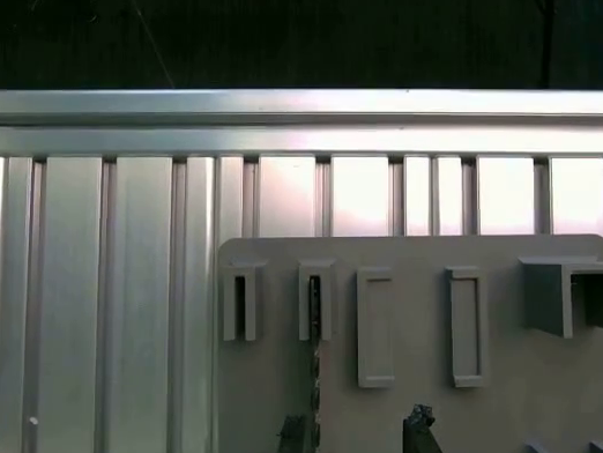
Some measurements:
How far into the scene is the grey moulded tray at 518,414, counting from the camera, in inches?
Approximately 9 in.

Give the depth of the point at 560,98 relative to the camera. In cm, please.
Approximately 24 cm.

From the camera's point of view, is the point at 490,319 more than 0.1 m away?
Yes.

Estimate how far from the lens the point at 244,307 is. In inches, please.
Approximately 9 in.

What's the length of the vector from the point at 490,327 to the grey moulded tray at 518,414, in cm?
Approximately 5 cm.

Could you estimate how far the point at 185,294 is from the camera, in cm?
Approximately 25 cm.

